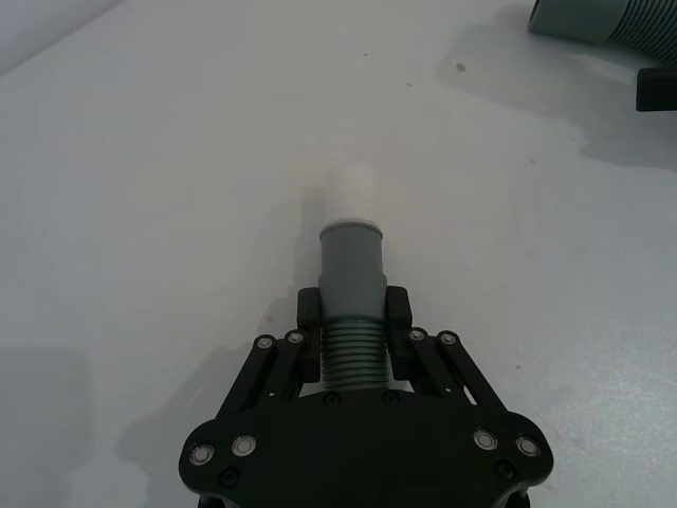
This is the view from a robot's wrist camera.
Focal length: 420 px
point (x=293, y=76) distance from lens (centimeters): 23
shallower of point (x=231, y=471) and point (x=112, y=178): point (x=231, y=471)
point (x=112, y=178) distance from point (x=453, y=139) (centimeters): 17
point (x=453, y=139) depth estimate (centimeters): 21
point (x=616, y=376) depth value (centimeters): 16
foreground pick, point (x=665, y=232) vs point (x=274, y=382): point (x=274, y=382)
real distance point (x=274, y=382) to point (x=231, y=471) (centimeters): 3
